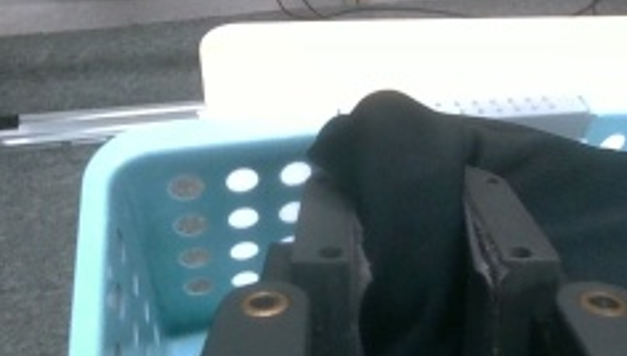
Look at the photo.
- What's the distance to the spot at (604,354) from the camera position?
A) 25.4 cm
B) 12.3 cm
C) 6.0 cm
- C
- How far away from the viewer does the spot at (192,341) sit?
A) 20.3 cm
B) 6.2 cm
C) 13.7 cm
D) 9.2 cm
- A
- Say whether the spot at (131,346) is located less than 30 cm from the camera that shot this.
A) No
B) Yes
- B
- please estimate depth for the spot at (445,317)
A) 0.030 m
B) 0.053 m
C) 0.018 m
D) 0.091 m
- D
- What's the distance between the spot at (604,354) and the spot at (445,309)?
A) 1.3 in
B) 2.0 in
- A
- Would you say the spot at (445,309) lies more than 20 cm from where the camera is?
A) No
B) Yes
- A
